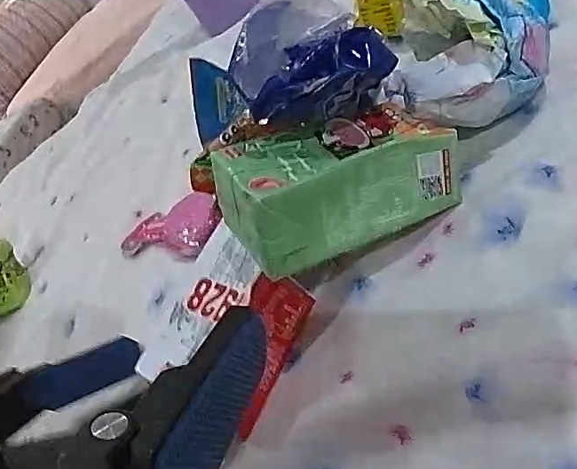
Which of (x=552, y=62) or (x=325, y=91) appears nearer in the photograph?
(x=325, y=91)

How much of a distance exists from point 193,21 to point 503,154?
1.549ft

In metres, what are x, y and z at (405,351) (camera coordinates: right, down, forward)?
(0.038, 0.040, 0.181)

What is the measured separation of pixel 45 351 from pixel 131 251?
0.094m

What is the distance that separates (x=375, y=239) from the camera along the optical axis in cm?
21.9

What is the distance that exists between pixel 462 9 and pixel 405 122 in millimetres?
50

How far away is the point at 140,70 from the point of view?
571 millimetres

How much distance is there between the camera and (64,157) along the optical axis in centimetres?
54.7

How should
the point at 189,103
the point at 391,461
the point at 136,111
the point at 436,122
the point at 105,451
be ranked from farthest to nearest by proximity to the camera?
the point at 136,111 → the point at 189,103 → the point at 436,122 → the point at 391,461 → the point at 105,451

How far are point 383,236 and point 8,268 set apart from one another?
346 millimetres

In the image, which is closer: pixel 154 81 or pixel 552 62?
pixel 552 62

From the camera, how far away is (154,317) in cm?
28.1

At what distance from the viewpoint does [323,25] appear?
18.9 cm

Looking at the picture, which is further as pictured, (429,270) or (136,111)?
(136,111)

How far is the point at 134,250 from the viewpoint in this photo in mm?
333

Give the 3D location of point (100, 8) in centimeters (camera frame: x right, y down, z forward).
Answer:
(-83.0, -87.7, 204.2)

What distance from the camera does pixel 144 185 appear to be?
38.4 centimetres

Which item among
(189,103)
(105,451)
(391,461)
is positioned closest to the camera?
(105,451)

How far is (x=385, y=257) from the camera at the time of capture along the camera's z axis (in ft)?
0.691

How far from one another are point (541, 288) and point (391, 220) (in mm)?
61

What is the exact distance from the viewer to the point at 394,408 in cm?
17.0

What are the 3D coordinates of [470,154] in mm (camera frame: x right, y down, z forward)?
(75, -33, 216)

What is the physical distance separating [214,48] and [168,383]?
0.429 meters
